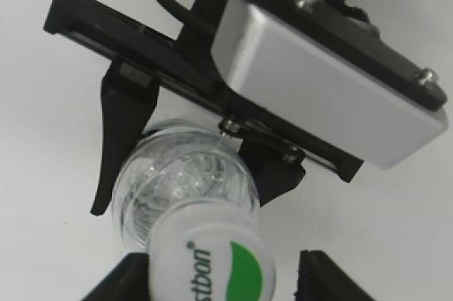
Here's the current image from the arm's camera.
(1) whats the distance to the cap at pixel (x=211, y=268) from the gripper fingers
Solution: roughly 2.1cm
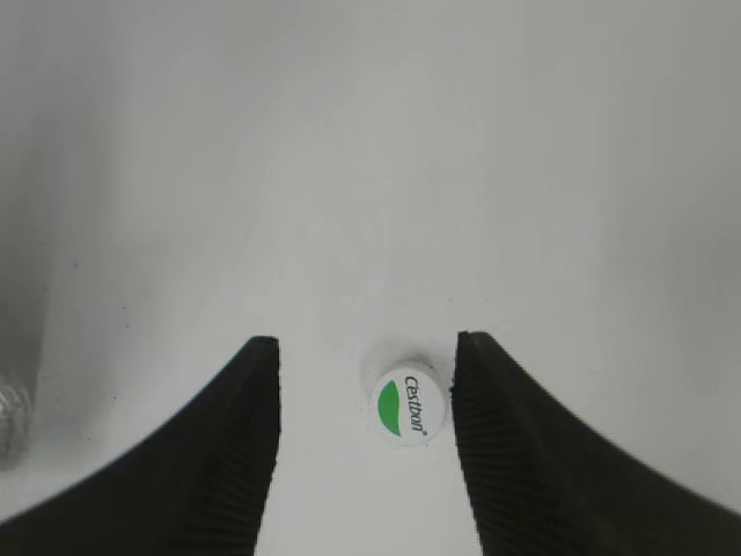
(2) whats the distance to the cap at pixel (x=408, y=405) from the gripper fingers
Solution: roughly 10.5cm
